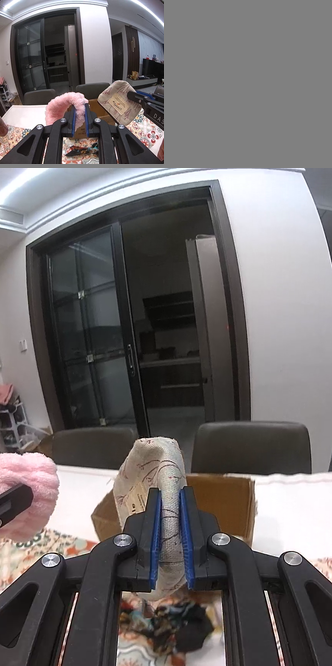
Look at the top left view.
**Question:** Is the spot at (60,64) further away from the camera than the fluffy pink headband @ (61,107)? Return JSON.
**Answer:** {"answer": true}

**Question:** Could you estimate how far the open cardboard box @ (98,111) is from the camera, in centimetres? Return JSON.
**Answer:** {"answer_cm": 43.7}

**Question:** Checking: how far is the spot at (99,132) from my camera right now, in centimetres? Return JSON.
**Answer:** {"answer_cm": 6.3}

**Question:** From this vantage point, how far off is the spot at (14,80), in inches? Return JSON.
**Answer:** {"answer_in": 48.6}

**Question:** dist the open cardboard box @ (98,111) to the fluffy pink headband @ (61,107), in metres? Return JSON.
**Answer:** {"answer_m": 0.375}

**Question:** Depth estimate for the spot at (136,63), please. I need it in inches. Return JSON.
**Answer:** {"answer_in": 92.1}

